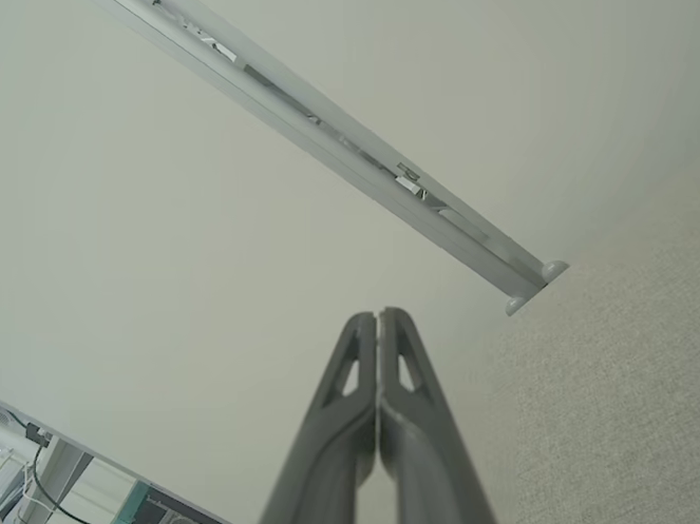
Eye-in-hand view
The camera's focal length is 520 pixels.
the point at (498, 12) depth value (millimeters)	592
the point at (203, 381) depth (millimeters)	1048
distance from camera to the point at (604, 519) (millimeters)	236
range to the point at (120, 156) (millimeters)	806
